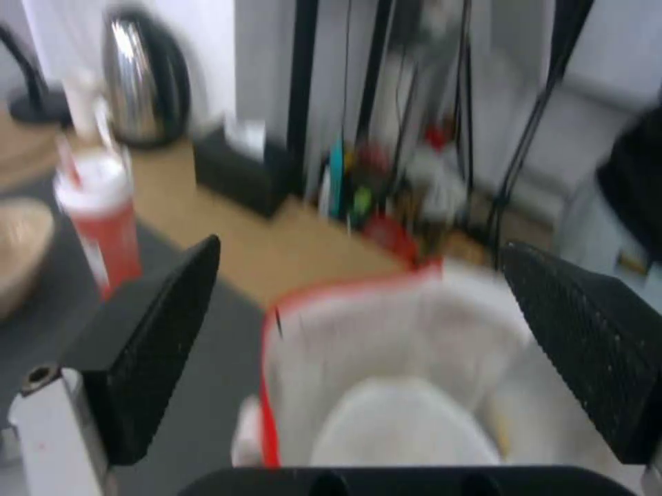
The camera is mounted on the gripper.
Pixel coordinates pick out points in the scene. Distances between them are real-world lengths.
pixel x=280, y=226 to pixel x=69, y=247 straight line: 0.404 m
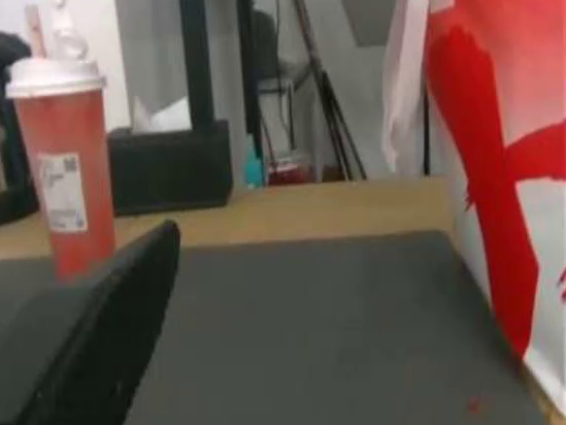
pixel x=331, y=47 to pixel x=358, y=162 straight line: 0.553 m
